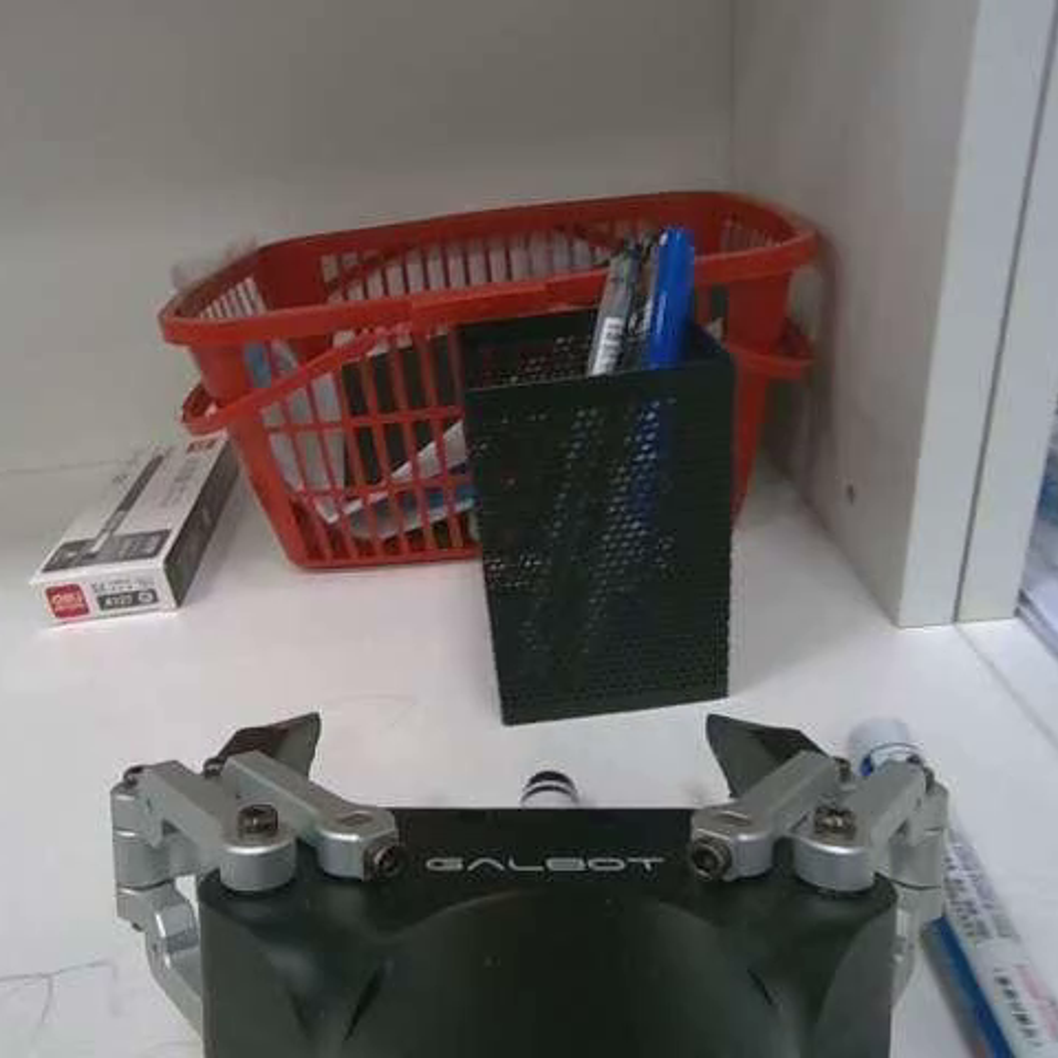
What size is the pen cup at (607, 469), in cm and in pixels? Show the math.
Real size ~ 12.8 cm
Edge pixels: (588, 314), (637, 708)
Apparent size = sqrt((637 - 588)**2 + (708 - 314)**2) = 397 px
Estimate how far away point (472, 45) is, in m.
0.417
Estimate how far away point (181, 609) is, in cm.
35.9
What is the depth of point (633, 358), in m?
0.272
